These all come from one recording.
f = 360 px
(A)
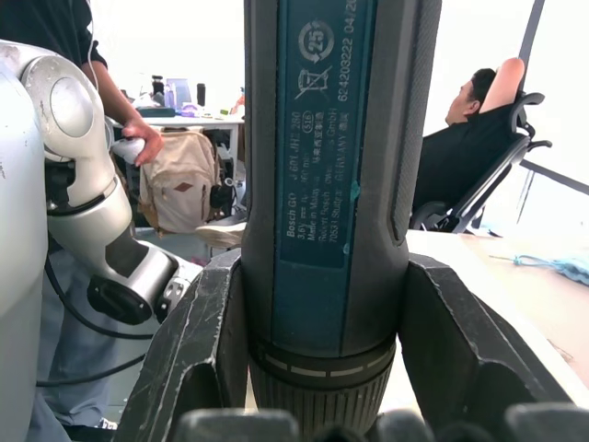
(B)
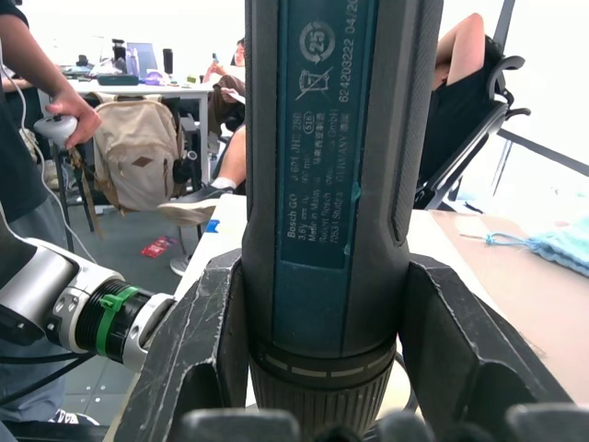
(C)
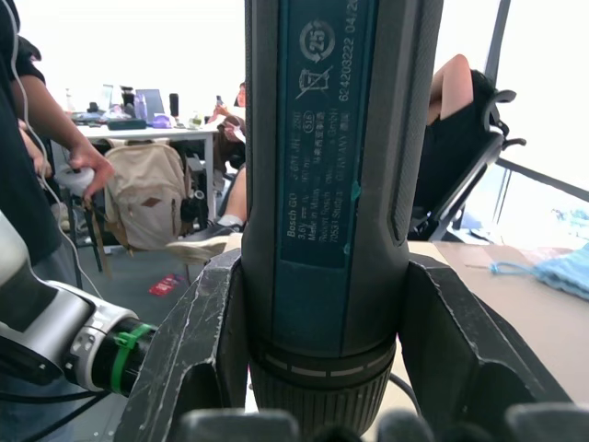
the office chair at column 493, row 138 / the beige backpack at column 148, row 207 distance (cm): 114
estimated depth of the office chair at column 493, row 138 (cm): 111
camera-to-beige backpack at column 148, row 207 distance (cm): 124
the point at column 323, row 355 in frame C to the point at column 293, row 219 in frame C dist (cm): 3
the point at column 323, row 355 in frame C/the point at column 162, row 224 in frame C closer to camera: point at column 323, row 355 in frame C
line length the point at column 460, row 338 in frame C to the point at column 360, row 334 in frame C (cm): 2
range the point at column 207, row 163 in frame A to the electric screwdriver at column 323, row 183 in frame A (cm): 128
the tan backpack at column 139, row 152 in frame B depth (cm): 120
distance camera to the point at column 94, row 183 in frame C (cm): 69
